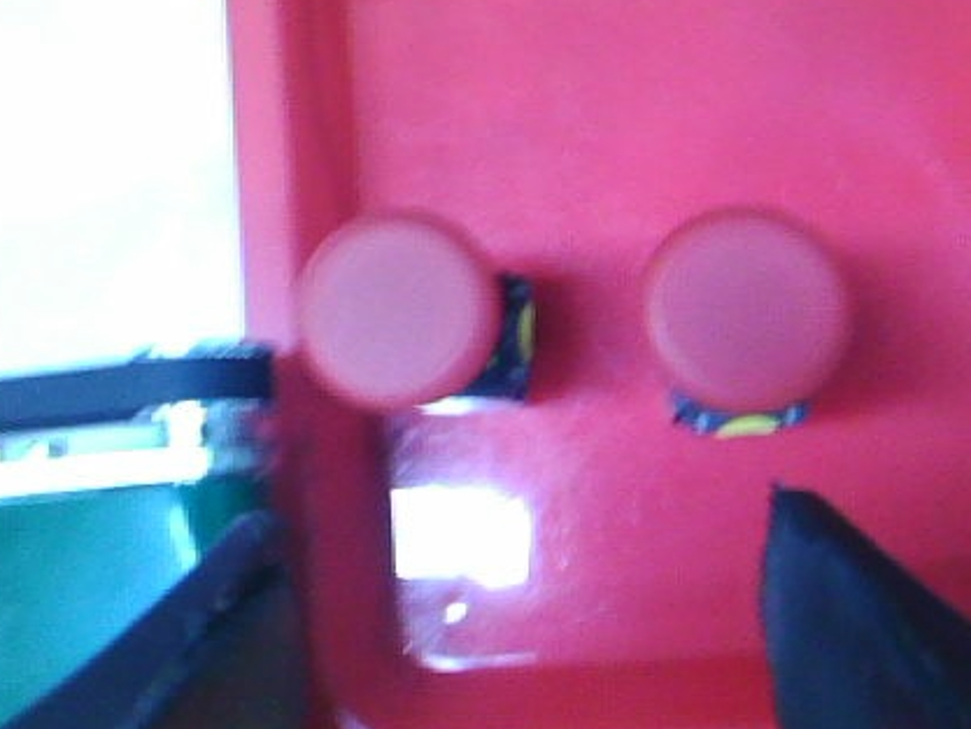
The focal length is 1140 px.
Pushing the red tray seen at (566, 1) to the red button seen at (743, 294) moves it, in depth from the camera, closer
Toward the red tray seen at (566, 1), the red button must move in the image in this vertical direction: up.
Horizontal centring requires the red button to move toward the left.
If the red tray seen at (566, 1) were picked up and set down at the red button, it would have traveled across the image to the right.
